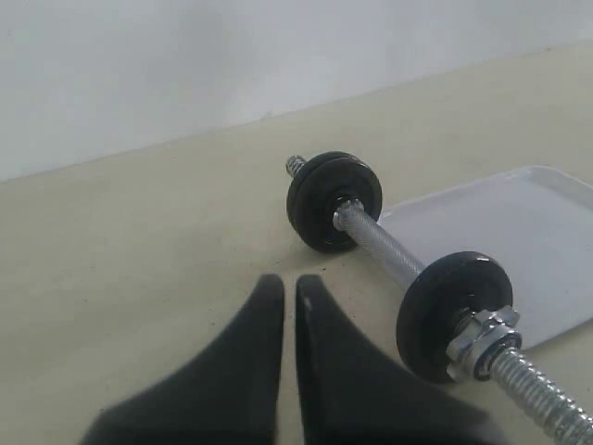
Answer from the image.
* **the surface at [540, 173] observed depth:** 20.7 in
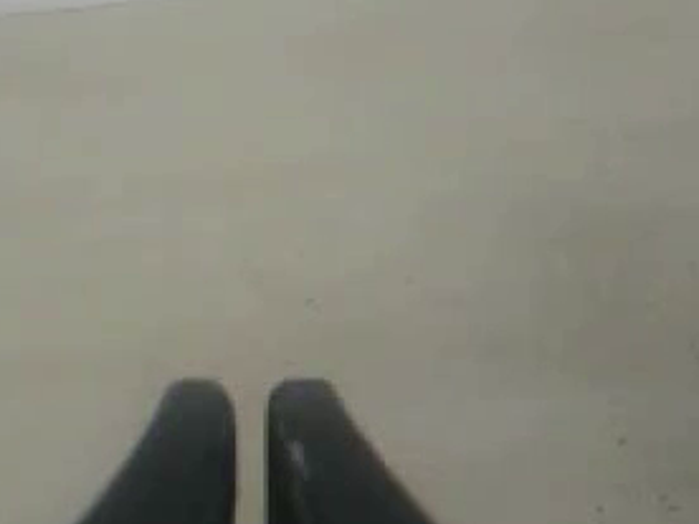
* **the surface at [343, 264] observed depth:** 18.5 in
